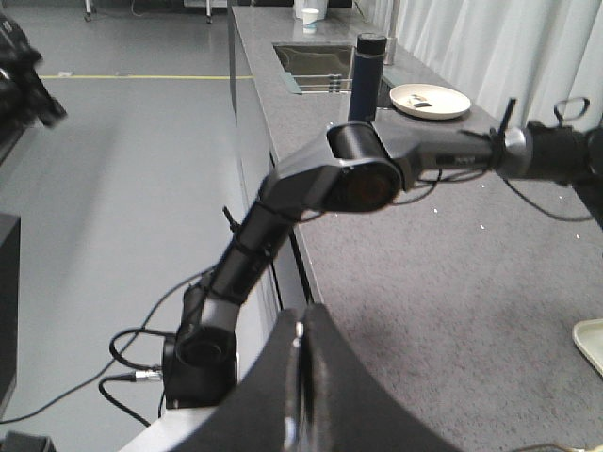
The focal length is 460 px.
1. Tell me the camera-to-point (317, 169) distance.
44 centimeters.
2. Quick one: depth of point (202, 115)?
335 centimeters.
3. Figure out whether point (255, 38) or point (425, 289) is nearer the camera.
Point (425, 289).
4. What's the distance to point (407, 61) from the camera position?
167 centimeters.
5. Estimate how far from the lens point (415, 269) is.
73 centimeters.
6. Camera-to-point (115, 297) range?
184 centimeters.
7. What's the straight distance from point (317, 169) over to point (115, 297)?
163 centimeters.
